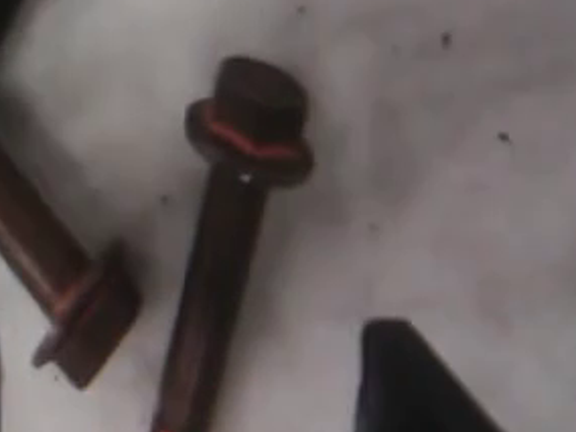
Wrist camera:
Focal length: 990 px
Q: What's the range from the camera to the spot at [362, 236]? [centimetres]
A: 15.4
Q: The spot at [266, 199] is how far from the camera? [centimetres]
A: 15.1
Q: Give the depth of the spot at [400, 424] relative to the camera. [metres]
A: 0.105
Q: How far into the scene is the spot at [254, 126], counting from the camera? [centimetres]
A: 14.1
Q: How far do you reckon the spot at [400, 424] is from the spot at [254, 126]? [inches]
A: 2.0
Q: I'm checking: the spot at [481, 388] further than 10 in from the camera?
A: Nope.
